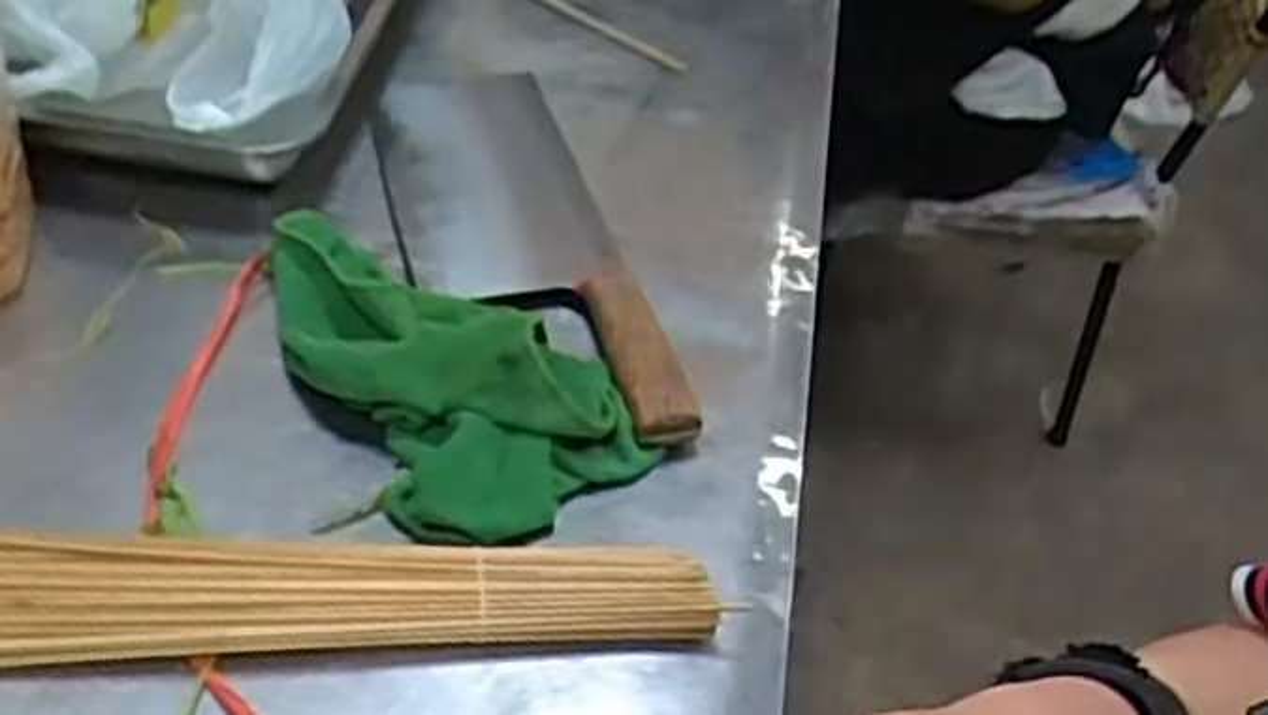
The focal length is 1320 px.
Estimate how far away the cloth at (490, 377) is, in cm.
62.7
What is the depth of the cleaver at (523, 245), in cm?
71.7
